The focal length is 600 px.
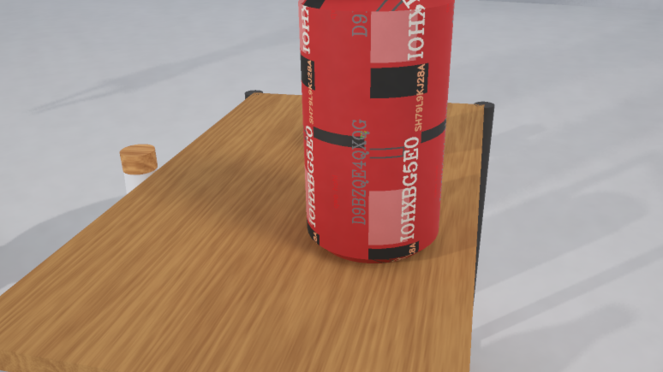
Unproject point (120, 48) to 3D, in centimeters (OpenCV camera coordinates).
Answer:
(-71.1, -46.5, 199.4)

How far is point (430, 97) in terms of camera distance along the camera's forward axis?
0.851ft

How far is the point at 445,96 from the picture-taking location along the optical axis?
27.1 cm

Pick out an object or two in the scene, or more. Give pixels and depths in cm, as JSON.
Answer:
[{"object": "jar", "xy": [374, 111], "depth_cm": 25.3}]

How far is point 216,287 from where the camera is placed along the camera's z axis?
10.87 inches

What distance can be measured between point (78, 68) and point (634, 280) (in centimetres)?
157.9

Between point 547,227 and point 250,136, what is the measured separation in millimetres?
543

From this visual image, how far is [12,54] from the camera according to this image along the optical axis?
1947mm

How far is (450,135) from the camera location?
45.2 cm

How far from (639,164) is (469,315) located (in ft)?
3.02

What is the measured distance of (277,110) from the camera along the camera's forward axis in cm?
51.4

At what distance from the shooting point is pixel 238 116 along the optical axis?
1.645 feet

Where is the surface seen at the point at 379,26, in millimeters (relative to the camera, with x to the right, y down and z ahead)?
(19, -64, 238)

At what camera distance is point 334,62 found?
0.820 feet
